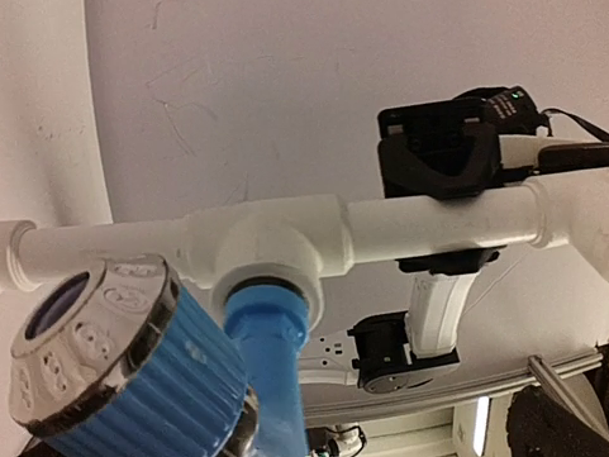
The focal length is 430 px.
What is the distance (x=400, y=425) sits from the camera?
18.183 ft

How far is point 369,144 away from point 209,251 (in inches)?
21.18

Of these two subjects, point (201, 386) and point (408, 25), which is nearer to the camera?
point (201, 386)

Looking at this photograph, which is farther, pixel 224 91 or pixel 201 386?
pixel 224 91

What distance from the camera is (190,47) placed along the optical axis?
60.3 cm

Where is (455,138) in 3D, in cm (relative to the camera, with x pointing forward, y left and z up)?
(21.7, -8.0, 4.7)

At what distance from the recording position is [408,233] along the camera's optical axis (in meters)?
0.167

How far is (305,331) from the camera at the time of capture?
0.136 metres

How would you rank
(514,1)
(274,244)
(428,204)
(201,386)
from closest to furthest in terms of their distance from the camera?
1. (201,386)
2. (274,244)
3. (428,204)
4. (514,1)

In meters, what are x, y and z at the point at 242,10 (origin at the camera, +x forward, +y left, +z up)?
(0.590, 0.098, 0.327)

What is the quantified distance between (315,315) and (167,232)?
0.220 ft

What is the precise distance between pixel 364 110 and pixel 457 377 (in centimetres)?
54.9

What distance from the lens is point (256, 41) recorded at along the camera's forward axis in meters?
0.606

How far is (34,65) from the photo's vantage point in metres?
0.430

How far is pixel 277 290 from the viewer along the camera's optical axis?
138 mm

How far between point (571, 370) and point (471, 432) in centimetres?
453.1

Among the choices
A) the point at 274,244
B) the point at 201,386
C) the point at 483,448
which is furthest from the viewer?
the point at 483,448

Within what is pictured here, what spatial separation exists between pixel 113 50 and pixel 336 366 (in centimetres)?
56.7

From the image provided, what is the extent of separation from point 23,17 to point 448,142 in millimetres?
496

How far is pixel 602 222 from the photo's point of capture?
0.146 metres

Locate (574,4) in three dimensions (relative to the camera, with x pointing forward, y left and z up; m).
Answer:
(0.577, -0.470, 0.385)

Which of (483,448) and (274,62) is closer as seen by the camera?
(274,62)

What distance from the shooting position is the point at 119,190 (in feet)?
2.161
